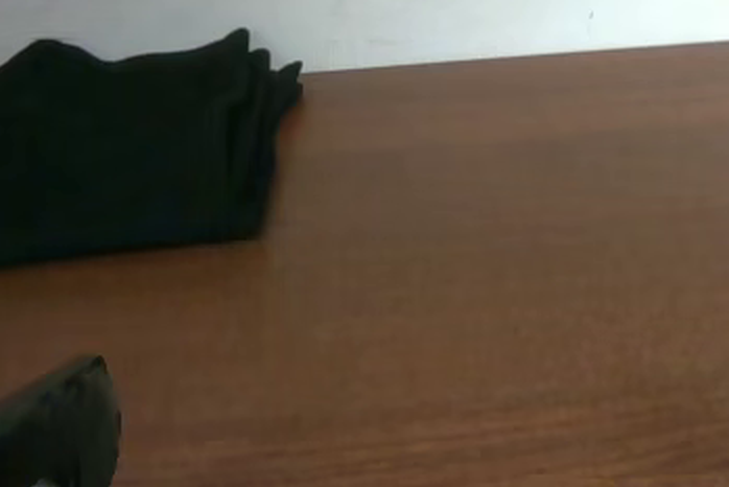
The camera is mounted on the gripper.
The dark cloth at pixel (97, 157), relative to the gripper: left side or right side? Tell me briefly.
From what I can see, left.
How far into the scene is the dark cloth, counting from the camera in m? Answer in a sentence.
It's 0.471 m away.
